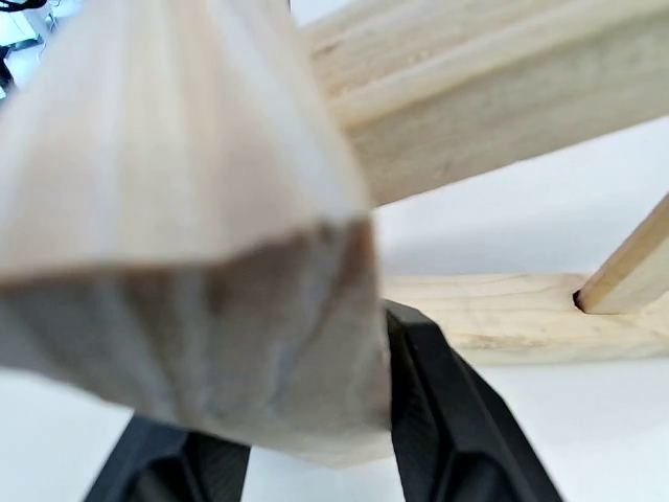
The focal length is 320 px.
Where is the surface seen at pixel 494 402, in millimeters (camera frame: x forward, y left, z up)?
(60, -32, -23)

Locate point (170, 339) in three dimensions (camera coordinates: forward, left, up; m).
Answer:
(0.045, 0.022, -0.008)

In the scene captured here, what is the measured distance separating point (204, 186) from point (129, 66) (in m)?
0.025

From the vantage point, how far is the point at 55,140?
4.4cm

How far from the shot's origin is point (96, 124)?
0.044 metres

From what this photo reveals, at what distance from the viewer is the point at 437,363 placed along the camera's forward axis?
0.062m

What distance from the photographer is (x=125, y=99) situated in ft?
0.149

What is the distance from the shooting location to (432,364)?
6.1 cm

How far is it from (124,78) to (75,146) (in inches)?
0.50

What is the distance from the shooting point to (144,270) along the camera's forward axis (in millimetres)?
38

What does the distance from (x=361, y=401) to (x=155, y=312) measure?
0.138 ft

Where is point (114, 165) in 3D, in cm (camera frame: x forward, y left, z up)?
(4.2, 2.8, 1.5)

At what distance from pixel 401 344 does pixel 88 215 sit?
0.056 metres

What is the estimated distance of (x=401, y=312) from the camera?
0.072 meters

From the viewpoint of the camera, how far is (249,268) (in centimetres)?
4.1

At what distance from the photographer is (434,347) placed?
0.210 ft
